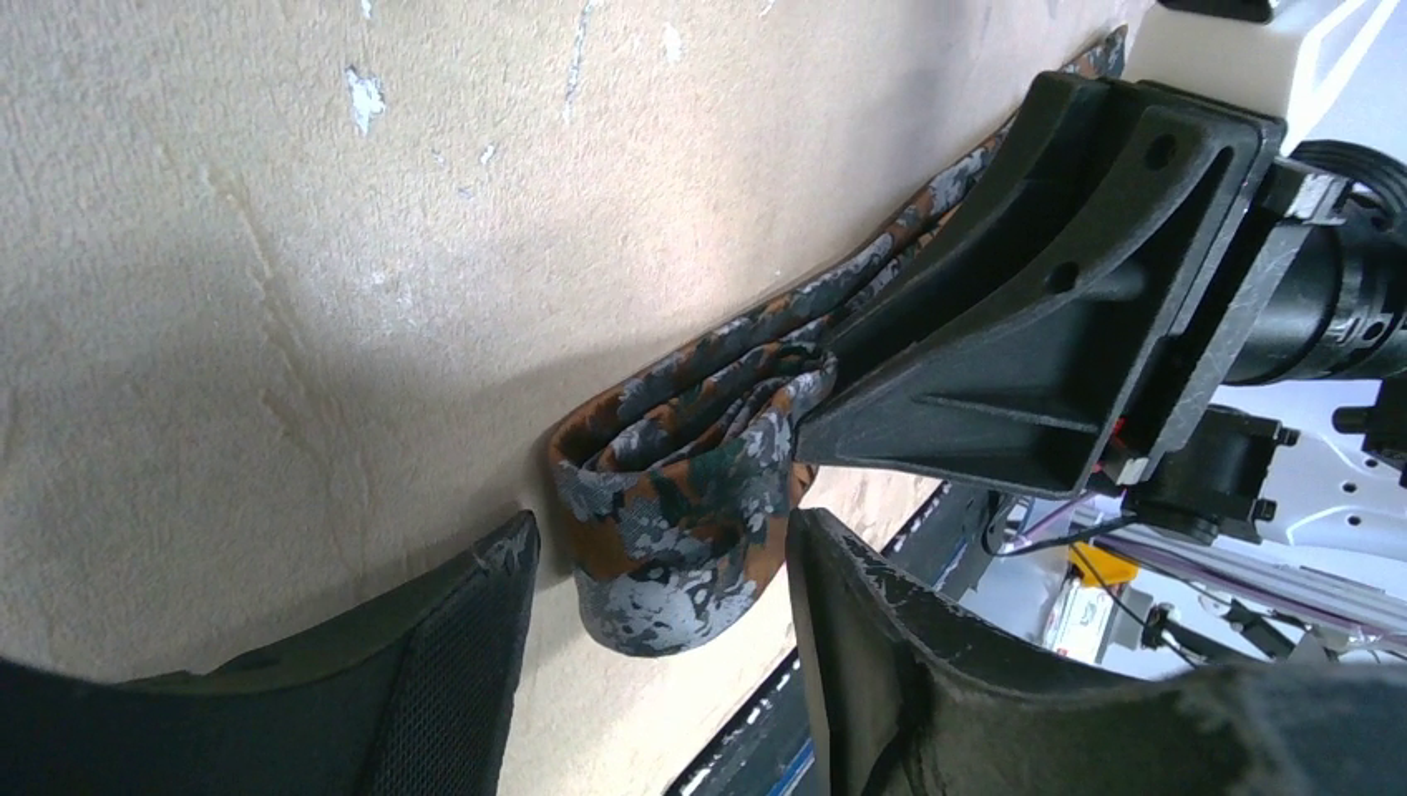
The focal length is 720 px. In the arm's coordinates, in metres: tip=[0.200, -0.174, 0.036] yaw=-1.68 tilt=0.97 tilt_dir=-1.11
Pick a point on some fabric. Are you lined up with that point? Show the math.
Fabric: at (681, 480)
Going straight down, the gripper lands at: (676, 525)
Error right in the image ≈ 0.001 m
Error up in the image ≈ 0.011 m
Image right, in the arm's axes = (cos(yaw), sin(yaw)) = (cos(-1.68), sin(-1.68)) = (-0.109, -0.994)
Image up, in the arm's axes = (-sin(yaw), cos(yaw)) = (0.994, -0.109)
Move = error right · image right + error up · image up = 0.001 · (-0.109, -0.994) + 0.011 · (0.994, -0.109) = (0.011, -0.002) m
Goal = tip + move = (0.200, -0.174) + (0.011, -0.002) = (0.211, -0.176) m
Length of the move = √(0.011² + (-0.002)²) = 0.011 m
Lined up (within 0.02 m)? 0.011 < 0.02, so yes
